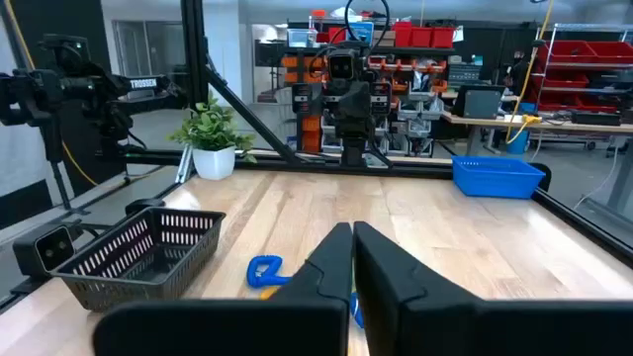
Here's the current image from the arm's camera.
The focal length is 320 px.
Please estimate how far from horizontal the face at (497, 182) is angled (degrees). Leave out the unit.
86
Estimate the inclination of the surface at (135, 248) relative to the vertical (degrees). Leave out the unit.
14
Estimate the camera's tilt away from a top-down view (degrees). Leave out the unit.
70
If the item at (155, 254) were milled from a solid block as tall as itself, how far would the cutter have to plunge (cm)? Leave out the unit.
5.1
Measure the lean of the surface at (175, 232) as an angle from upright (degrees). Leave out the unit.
13
